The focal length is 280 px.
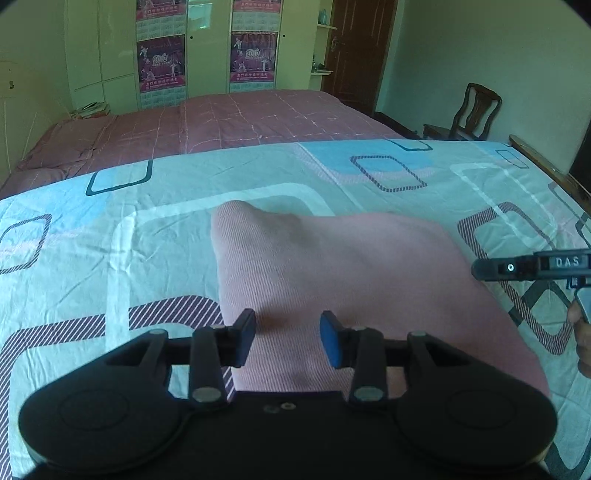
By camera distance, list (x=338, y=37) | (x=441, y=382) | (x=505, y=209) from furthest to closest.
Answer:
(x=338, y=37) > (x=505, y=209) > (x=441, y=382)

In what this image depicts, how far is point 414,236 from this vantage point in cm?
25.4

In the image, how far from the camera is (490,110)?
1674 millimetres

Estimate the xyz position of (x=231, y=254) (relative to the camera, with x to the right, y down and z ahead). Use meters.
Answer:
(-0.046, 0.003, 0.215)

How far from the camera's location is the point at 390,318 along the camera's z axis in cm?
18.6

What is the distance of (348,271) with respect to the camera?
212mm

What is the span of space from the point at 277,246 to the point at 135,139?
1.28m

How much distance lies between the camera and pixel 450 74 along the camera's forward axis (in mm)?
1975

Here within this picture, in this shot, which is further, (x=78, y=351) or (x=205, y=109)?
(x=205, y=109)

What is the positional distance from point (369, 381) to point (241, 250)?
0.16 m

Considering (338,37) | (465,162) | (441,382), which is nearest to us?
(441,382)

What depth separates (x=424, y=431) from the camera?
0.04 m

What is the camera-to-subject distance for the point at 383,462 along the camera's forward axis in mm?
39

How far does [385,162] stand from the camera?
1.451 feet

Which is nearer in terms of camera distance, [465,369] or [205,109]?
[465,369]

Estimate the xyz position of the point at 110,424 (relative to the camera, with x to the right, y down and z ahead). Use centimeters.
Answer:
(-3.9, 3.8, 4.2)

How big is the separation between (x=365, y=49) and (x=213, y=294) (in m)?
3.37

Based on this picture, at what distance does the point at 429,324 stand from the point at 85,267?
1.061 feet

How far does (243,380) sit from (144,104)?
2.37 m

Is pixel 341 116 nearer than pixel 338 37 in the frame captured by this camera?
Yes

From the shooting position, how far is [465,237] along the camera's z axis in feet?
1.07

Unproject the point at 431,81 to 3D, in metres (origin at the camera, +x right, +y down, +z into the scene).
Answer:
(1.520, -1.809, 2.225)

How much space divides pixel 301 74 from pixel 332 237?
242.2cm
